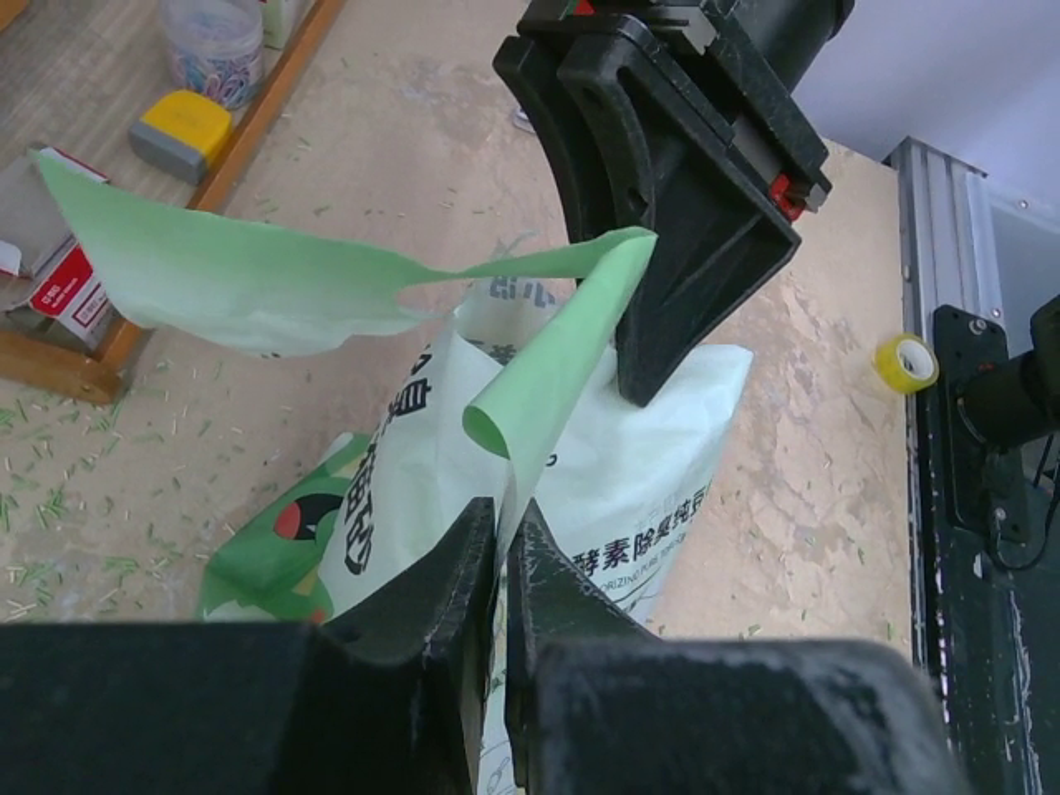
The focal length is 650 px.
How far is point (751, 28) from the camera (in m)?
0.180
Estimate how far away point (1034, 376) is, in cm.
46.0
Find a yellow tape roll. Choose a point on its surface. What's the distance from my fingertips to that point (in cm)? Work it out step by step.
Where the fingertips would meet: at (502, 511), depth ≈ 14.8 cm
Yellow tape roll: at (906, 365), depth ≈ 53.4 cm
Ahead = object depth − fingertip depth = 53.4 − 14.8 = 38.6 cm
Right of the fingertips ≈ 31.6 cm
Down from the fingertips ≈ -5.6 cm
Straight-line distance = √(ahead² + right² + down²) = √(38.6² + 31.6² + (-5.6)²) = 50.2 cm
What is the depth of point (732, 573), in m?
0.417
